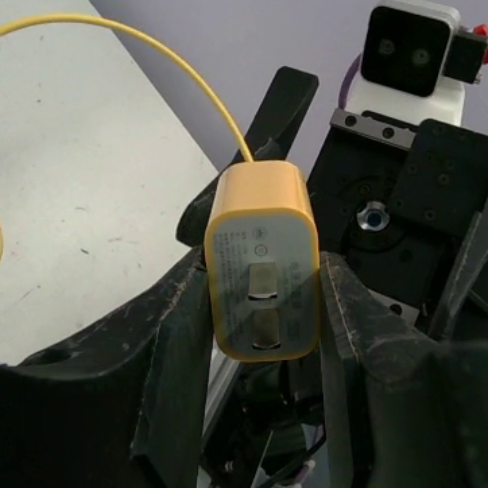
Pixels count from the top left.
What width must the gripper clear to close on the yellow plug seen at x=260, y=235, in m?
0.027 meters.
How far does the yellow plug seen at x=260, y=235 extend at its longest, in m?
0.055 meters.
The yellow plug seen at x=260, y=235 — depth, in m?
0.127 meters.
